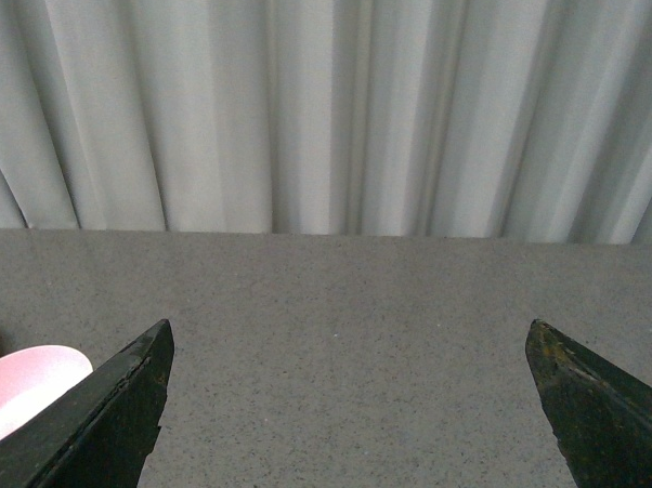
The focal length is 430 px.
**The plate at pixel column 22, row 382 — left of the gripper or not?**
yes

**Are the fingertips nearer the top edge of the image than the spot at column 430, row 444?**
yes

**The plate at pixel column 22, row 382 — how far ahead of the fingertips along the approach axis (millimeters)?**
212 millimeters

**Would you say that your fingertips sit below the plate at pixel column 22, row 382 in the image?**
no

